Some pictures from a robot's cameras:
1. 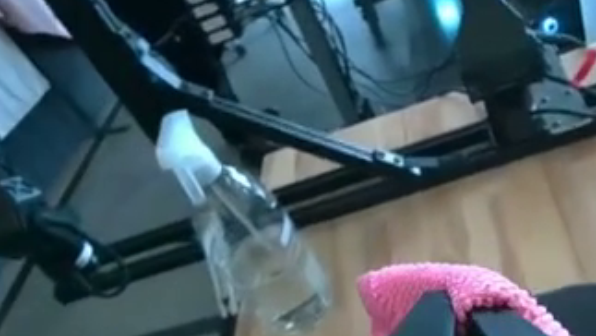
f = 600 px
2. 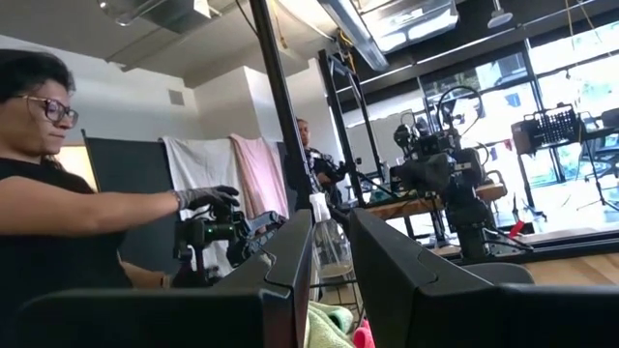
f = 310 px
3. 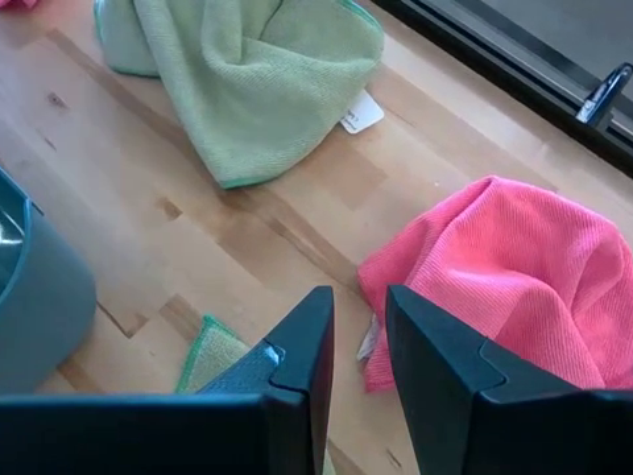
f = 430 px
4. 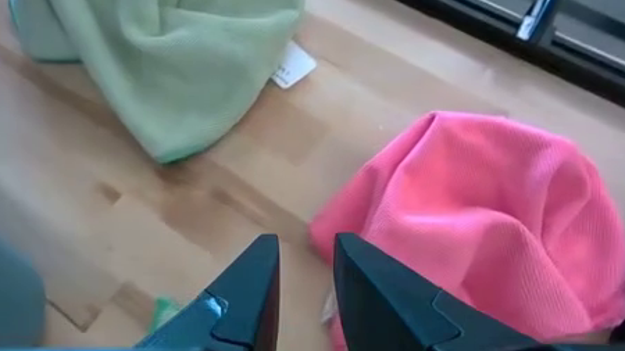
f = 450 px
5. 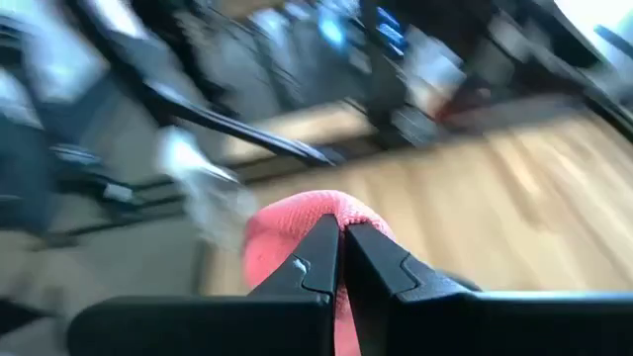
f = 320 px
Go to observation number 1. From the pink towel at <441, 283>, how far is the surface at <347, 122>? around 1.76 meters
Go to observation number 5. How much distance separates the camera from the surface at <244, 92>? around 2.22 meters
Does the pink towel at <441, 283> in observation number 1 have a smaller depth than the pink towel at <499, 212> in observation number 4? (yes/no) yes
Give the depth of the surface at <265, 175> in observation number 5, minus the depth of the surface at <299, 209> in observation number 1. -0.11 meters
